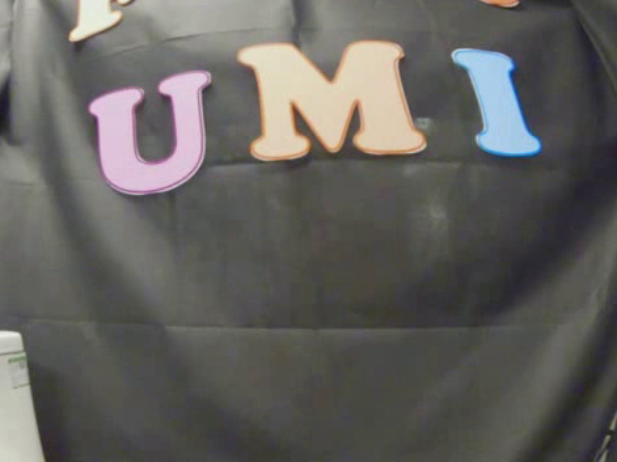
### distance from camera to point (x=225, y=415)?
About 76.9 cm

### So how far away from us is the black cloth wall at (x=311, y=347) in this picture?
About 79.7 cm

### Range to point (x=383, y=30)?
About 87.6 cm

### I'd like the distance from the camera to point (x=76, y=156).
About 87.1 cm

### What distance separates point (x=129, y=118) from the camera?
About 86.3 cm

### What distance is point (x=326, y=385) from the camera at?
About 78.1 cm

